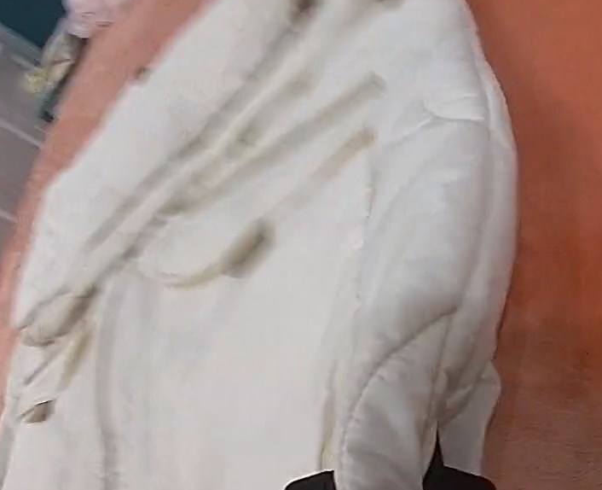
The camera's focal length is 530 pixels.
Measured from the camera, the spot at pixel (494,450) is 0.130 m away.
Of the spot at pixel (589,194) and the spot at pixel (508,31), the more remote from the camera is the spot at pixel (508,31).
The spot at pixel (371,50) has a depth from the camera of 0.229 m.
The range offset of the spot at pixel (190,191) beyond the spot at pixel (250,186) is 0.045 m.
